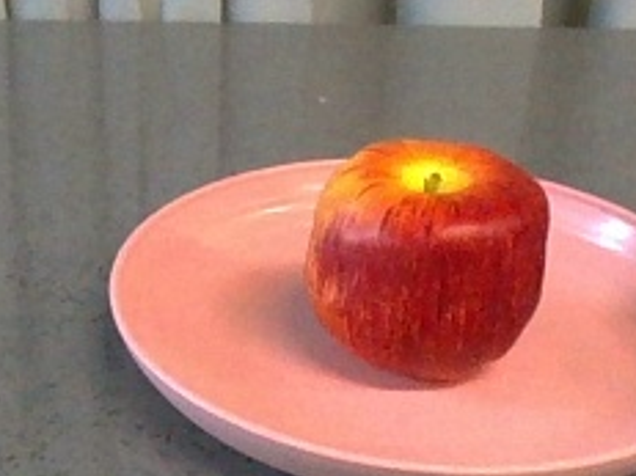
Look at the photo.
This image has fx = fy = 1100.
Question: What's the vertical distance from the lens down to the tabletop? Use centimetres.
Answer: The camera is at 18.7 cm.

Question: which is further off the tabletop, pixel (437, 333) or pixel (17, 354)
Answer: It's pixel (437, 333).

